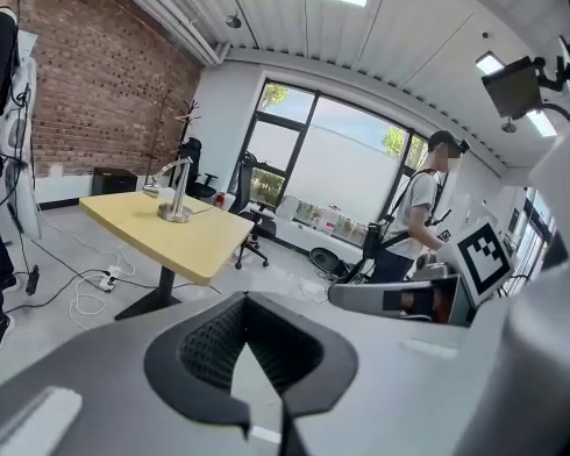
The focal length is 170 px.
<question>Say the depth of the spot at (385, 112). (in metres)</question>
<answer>approximately 2.405 metres</answer>
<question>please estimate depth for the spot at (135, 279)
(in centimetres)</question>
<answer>approximately 98.5 centimetres</answer>
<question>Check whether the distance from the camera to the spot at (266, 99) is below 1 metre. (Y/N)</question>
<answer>N</answer>
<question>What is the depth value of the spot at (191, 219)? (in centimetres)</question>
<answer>approximately 66.5 centimetres</answer>
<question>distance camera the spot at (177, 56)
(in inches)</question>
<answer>approximately 61.0 inches</answer>
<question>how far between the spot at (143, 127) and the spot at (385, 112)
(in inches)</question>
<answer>approximately 146.7 inches</answer>
